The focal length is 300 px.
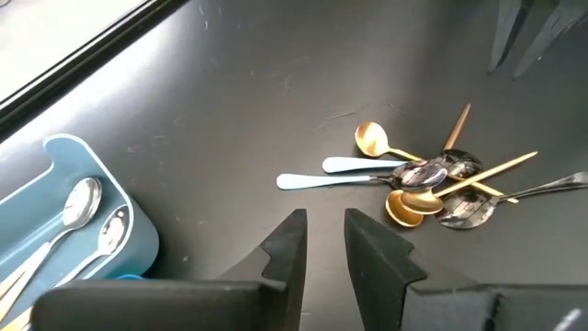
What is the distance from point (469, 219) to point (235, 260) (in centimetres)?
22.9

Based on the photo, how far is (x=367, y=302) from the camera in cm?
8.1

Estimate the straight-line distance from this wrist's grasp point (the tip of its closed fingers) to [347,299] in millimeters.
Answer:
186

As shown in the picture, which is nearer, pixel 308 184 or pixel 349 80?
pixel 308 184

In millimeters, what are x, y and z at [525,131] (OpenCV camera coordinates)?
(263, -42, 337)

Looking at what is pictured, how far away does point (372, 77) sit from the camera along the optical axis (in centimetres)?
38.4

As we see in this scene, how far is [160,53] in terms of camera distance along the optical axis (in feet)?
1.381

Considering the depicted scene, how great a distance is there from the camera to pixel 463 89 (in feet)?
1.209

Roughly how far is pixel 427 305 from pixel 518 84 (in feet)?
1.406

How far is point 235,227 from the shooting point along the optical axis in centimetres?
30.0

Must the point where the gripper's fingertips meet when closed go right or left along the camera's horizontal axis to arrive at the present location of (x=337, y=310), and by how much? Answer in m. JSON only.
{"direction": "right", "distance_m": 0.026}

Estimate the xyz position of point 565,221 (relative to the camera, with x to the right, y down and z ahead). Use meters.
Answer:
(0.263, 0.051, 0.288)

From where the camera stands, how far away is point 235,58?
0.410 m

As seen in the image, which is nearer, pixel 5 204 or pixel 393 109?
pixel 5 204

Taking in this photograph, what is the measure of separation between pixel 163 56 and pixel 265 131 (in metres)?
0.201

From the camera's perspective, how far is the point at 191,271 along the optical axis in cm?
28.1

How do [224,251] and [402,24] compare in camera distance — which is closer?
[224,251]

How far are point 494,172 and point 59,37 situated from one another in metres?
0.610

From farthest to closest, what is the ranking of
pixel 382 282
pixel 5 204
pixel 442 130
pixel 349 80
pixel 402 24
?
1. pixel 402 24
2. pixel 349 80
3. pixel 442 130
4. pixel 5 204
5. pixel 382 282

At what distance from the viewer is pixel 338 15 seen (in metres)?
0.445

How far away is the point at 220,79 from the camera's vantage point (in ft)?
1.289

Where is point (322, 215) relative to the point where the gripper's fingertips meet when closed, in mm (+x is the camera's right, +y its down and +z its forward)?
(17, 28, 192)

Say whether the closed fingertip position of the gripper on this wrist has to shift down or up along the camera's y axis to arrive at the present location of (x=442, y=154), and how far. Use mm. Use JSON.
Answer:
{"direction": "up", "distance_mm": 34}

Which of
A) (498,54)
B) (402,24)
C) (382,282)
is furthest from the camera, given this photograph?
(402,24)

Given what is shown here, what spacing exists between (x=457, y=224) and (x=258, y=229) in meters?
0.194

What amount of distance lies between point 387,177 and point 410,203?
0.133ft

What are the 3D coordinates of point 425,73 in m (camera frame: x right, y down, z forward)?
(0.168, -0.124, 0.384)
